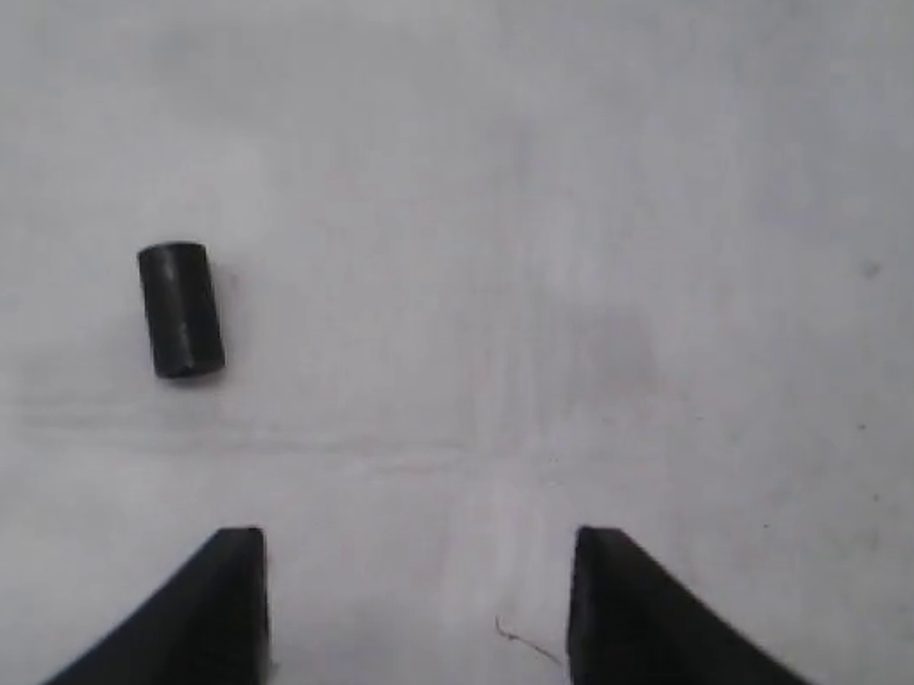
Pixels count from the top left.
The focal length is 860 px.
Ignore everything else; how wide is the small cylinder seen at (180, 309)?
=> ~1.8 cm
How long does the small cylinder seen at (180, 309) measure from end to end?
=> ~3.6 cm
